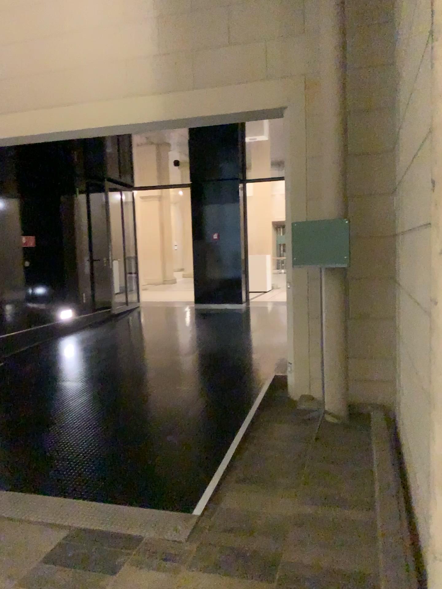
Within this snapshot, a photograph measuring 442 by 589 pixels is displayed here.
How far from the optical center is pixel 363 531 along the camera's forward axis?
8.77 ft

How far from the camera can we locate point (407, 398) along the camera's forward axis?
2.90m

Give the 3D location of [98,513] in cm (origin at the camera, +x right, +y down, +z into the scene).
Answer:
(-74, 132, 295)

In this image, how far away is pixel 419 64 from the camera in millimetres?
2400

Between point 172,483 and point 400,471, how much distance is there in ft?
4.89

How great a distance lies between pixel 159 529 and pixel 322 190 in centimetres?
295

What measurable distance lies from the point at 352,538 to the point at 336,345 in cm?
200

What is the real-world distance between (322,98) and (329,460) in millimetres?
2981

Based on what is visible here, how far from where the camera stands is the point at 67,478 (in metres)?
3.32

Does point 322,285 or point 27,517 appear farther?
point 322,285

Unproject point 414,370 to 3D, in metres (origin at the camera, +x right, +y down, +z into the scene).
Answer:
(1.01, 0.41, 2.57)

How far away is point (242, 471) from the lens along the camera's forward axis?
11.4ft

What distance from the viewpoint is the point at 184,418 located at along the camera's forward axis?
4.28 metres

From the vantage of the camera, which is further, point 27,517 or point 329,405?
point 329,405

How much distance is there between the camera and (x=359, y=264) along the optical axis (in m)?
4.88

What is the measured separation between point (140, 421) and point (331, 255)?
85.2 inches

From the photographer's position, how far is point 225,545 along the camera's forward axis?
2.62m

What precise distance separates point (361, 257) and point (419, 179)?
2635mm

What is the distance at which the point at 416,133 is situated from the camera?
99.3 inches

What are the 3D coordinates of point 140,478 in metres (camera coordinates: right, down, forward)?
(-0.55, 1.26, 3.33)
